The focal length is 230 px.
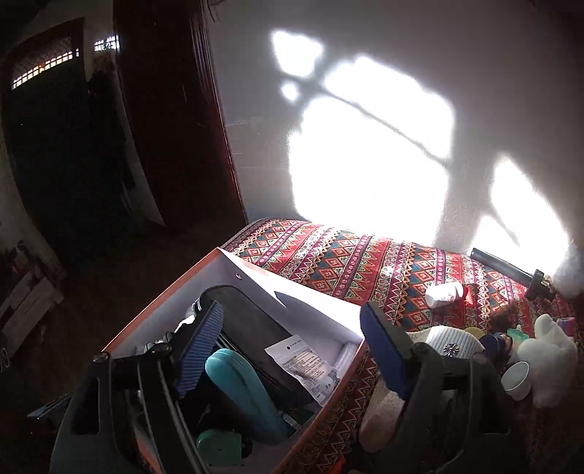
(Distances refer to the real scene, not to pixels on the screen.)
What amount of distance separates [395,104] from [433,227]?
32.5 cm

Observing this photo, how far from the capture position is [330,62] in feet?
1.319

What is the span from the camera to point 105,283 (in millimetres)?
1161

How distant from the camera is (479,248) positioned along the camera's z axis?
43.5 centimetres

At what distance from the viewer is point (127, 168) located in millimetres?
1198

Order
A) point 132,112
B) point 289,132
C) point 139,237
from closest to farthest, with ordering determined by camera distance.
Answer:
1. point 289,132
2. point 132,112
3. point 139,237

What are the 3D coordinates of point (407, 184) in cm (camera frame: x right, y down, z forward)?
(29.4, -14.1, 48.7)

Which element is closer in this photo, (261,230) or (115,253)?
(261,230)

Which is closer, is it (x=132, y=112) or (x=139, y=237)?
(x=132, y=112)

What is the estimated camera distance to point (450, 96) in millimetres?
306

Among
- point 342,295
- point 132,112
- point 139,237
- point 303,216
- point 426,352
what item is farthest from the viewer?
point 139,237

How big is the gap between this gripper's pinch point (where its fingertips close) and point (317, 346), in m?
0.248

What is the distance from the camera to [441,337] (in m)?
0.201

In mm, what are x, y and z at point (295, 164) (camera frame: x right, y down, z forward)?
(20, -226, 634)

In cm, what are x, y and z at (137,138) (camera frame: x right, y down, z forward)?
(-86.6, -59.2, 97.2)

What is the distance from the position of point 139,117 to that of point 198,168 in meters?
0.578

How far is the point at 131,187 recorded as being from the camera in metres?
1.316

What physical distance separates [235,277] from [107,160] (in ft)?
5.232

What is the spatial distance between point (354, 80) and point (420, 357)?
548 millimetres

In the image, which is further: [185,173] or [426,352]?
[185,173]

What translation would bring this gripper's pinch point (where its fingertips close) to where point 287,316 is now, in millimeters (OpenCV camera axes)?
(-3, 93, 241)

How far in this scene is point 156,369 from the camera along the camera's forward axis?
6.2cm

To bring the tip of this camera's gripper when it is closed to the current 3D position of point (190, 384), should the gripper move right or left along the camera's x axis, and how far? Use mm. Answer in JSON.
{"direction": "left", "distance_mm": 42}

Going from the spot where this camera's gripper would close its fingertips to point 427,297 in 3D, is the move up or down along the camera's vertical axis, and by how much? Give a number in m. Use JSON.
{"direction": "down", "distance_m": 0.070}

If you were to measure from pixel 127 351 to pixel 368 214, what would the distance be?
63.9 cm

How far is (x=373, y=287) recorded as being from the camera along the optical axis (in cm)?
41.7

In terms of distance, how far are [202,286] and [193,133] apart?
4.248 feet
